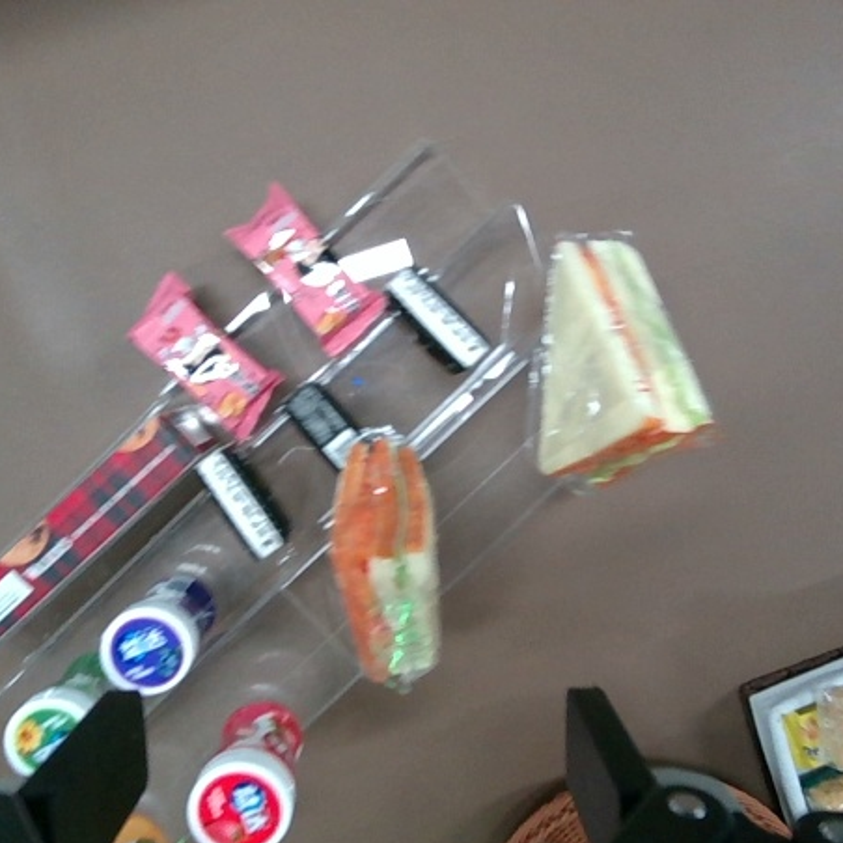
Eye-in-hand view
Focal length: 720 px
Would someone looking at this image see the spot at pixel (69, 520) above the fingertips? Yes.
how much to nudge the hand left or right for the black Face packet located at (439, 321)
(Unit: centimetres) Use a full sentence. The side offset from the fingertips to the black Face packet located at (439, 321) works out to 2.8 cm right.
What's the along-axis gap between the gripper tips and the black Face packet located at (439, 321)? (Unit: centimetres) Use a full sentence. Only counting the approach direction, the black Face packet located at (439, 321) is forward of the fingertip plane by 30.8 cm.
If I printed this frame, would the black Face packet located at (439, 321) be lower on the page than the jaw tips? No.
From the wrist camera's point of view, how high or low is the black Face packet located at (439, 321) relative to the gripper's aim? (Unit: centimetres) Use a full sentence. In the tool frame, the up-or-down offset from the tool line to the black Face packet located at (439, 321) is 9.4 cm up.
